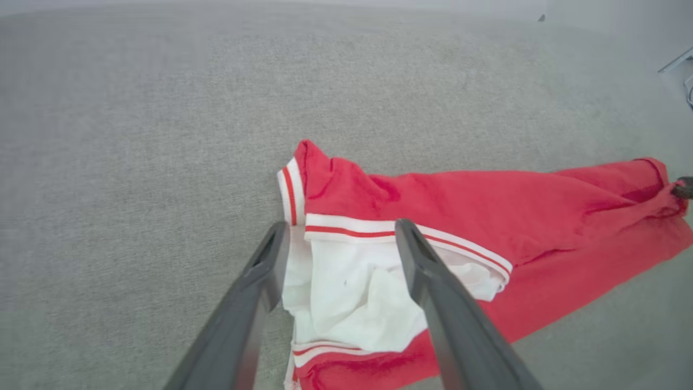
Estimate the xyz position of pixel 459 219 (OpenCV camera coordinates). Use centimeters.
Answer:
(8.5, 2.6, 19.8)

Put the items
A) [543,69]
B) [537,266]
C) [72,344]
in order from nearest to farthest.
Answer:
[72,344]
[537,266]
[543,69]

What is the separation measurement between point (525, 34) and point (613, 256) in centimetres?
32.3

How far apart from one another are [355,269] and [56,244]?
0.203 meters

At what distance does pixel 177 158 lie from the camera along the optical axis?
8.11 inches

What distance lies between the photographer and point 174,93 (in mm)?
230

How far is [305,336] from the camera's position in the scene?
0.158 m

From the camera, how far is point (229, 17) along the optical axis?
286 mm

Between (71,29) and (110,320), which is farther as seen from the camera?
(71,29)

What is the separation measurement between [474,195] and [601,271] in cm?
16.1

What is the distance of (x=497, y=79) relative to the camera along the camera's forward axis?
0.315 meters

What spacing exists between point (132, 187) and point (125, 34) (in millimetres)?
177

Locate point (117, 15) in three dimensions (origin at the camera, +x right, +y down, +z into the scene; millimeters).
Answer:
(-239, -178, 267)

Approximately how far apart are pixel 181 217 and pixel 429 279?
0.181m

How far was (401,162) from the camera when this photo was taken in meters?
0.239

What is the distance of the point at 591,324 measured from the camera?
233 millimetres

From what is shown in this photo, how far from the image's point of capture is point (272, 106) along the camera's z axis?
24.0cm

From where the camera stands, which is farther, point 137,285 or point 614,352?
point 614,352

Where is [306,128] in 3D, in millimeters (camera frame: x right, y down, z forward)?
(-35, -50, 236)

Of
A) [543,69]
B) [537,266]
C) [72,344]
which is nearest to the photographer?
[72,344]

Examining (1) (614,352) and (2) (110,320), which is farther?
(1) (614,352)

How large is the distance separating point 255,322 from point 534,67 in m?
0.432

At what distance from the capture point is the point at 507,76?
321 millimetres
